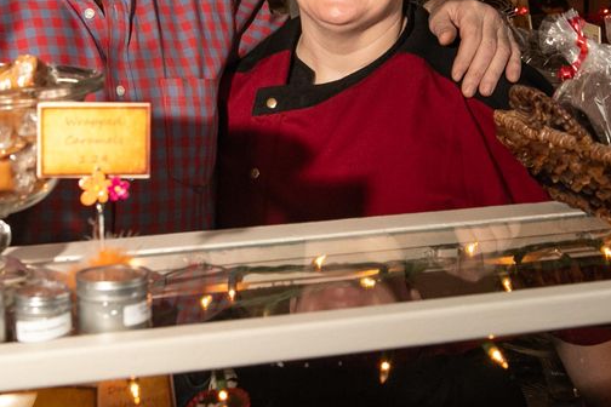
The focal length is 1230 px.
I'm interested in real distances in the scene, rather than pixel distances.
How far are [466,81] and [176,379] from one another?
2.83 ft

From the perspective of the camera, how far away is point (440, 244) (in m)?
1.40

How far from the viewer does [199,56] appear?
6.65ft

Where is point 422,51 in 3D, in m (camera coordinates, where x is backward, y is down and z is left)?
(-1.94, -0.24, -0.19)

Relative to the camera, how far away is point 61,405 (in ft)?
3.92

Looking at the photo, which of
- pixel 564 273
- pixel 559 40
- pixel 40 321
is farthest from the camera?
pixel 559 40

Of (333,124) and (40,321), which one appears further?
(333,124)

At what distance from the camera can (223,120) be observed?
2.04 metres

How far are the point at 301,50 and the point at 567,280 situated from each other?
863mm

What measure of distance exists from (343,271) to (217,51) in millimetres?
847

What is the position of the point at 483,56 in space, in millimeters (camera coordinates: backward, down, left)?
(-1905, -228, -275)

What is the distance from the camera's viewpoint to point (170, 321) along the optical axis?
3.69ft

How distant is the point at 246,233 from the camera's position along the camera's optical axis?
57.0 inches

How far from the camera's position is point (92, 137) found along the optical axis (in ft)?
3.69

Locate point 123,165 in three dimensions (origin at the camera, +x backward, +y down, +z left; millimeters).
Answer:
(-1147, -36, 170)

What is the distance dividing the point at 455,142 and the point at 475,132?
0.12ft

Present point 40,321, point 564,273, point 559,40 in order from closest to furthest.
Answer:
point 40,321, point 564,273, point 559,40

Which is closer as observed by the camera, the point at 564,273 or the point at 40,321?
the point at 40,321

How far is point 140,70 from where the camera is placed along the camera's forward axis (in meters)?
1.98

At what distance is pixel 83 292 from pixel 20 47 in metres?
0.88

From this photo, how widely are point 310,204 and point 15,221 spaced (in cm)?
44

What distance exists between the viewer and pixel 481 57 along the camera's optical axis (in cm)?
190

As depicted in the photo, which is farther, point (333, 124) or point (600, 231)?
point (333, 124)
